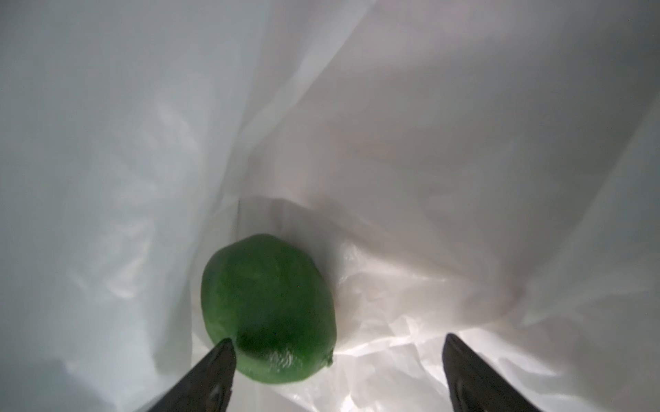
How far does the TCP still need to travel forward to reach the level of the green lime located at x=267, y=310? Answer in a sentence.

Looking down the gripper's axis, the fingertips are behind the green lime located at x=267, y=310 by 1.5 cm.

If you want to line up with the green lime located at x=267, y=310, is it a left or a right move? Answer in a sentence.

The green lime located at x=267, y=310 lies to the gripper's left.

